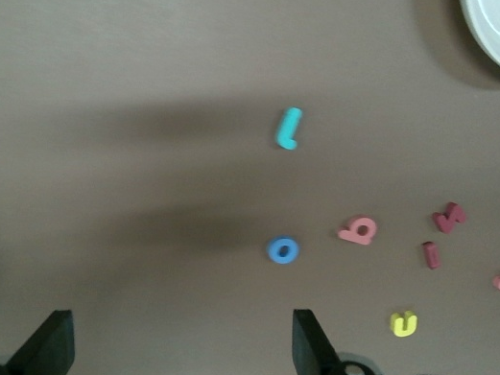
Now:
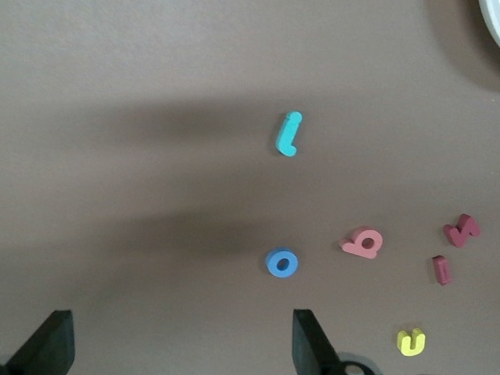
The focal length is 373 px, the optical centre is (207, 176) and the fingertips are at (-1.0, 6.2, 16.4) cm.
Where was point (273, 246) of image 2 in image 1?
[274, 234]
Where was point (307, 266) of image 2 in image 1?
[306, 252]
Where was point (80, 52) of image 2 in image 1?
[95, 53]
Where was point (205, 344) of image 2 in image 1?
[212, 329]
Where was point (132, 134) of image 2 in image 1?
[142, 131]
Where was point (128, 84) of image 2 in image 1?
[139, 84]
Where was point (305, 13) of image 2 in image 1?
[303, 16]
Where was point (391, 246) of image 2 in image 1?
[384, 232]
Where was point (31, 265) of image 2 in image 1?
[44, 256]
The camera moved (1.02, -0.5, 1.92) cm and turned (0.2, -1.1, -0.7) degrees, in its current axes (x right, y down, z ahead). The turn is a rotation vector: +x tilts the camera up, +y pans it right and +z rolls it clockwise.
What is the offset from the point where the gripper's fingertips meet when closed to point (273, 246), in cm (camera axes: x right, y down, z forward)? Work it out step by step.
Match in image 1: (274, 234)
Lens distortion: small
With the camera's turn undone = (274, 234) rotated by (-0.2, 1.1, 0.7) degrees = (281, 236)
Disparity in y = 236 - 246 = -10 px
Pixels from centre = 236 - 176 = 60 px
Depth = (focal length * move down - pixels from centre * move ahead) / disparity = (373 * (-0.5) - 60 * 1.92) / (-10) = (-186.5 - 115.2) / (-10) = -301.7 / (-10) = 30.2 cm
Right of the camera = (x - centre x) * depth / focal length = (273 - 207) * 30.2 / 373 = 5.3 cm
Down from the camera = (y - centre y) * depth / focal length = (246 - 176) * 30.2 / 373 = 5.7 cm
From the fingertips = (right, down, depth) - fingertips = (5.3, 5.7, 30.2) - (-1.0, 6.2, 16.4) = (6.3, -0.5, 13.8) cm
If I closed now, would that point be between the fingertips? no
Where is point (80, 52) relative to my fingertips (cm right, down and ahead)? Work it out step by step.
Match in image 1: (95, 53)
Lens distortion: small
With the camera's turn undone = (95, 53) rotated by (-0.2, 1.1, 0.7) degrees = (104, 54)
Disparity in x = 104 - 80 = 24 px
Pixels from centre = 104 - 207 = -103 px
Depth = (focal length * move right - pixels from centre * move ahead) / disparity = (373 * 1.02 - (-103) * 1.92) / 24 = (380.46 - (-197.76)) / 24 = 578.22 / 24 = 24.1 cm
Right of the camera = (x - centre x) * depth / focal length = (80 - 207) * 24.1 / 373 = -8.2 cm
Down from the camera = (y - centre y) * depth / focal length = (52 - 176) * 24.1 / 373 = -8.0 cm
From the fingertips = (right, down, depth) - fingertips = (-8.2, -8.0, 24.1) - (-1.0, 6.2, 16.4) = (-7.2, -14.2, 7.7) cm
If I closed now, would that point be between the fingertips? no
